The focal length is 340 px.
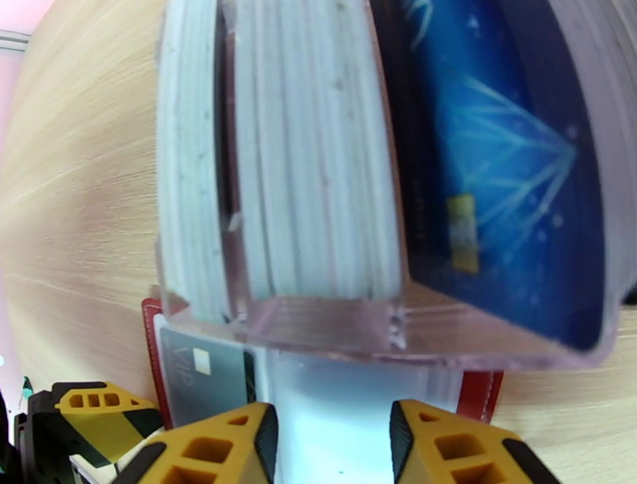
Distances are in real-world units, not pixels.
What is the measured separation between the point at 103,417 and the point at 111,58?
0.728ft

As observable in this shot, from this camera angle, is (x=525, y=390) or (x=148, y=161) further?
(x=148, y=161)

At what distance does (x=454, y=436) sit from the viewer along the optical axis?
67 mm

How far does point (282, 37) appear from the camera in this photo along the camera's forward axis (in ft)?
0.129

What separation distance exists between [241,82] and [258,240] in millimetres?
22

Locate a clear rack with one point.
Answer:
[319, 319]

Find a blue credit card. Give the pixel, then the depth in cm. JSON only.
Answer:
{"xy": [494, 198], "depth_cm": 3.4}

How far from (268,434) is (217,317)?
0.136 feet

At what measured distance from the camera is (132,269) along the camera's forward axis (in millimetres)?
155

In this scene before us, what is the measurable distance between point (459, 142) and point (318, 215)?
0.068 feet

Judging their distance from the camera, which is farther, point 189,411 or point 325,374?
point 189,411

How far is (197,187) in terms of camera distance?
2.40 inches

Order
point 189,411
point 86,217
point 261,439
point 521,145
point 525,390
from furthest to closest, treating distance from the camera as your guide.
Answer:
point 86,217
point 189,411
point 525,390
point 261,439
point 521,145

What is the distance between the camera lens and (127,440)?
14.3 cm

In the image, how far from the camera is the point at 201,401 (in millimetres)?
130

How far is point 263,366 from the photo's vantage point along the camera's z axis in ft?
0.373

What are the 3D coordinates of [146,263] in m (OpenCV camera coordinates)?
(-0.092, 0.007, 0.149)

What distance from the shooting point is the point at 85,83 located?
0.555 feet

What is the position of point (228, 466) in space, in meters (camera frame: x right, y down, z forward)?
(-0.021, 0.045, 0.057)
